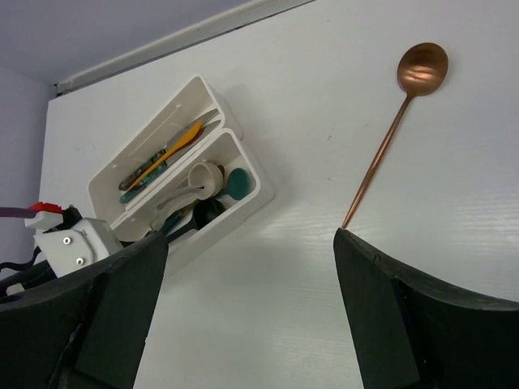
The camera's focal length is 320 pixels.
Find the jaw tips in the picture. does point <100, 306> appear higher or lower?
lower

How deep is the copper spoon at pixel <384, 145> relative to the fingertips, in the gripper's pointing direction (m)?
0.186 meters

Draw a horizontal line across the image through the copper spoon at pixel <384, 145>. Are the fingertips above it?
no

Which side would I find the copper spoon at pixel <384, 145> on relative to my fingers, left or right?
right

